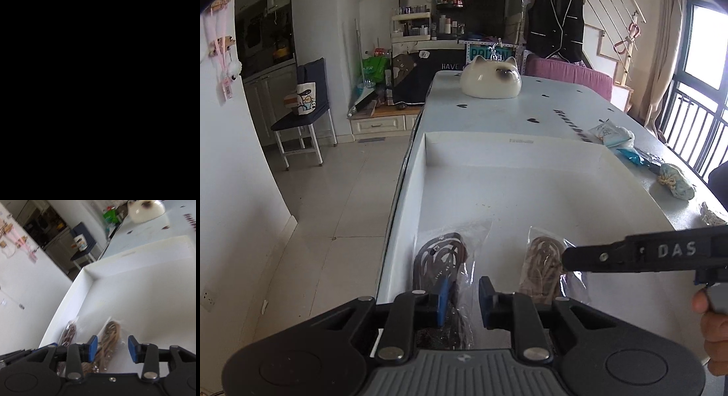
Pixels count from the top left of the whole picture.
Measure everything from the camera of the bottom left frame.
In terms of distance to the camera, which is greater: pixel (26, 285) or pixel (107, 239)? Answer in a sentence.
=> Depth comparison of pixel (26, 285) and pixel (107, 239): the farther is pixel (107, 239).
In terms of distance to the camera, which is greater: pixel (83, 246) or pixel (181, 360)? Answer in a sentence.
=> Depth comparison of pixel (83, 246) and pixel (181, 360): the farther is pixel (83, 246).
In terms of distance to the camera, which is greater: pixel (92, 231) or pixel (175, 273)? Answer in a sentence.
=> Depth comparison of pixel (92, 231) and pixel (175, 273): the farther is pixel (92, 231).
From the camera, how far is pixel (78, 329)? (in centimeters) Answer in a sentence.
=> Relative to the camera, pixel (78, 329) sits at a depth of 26.2 centimeters.
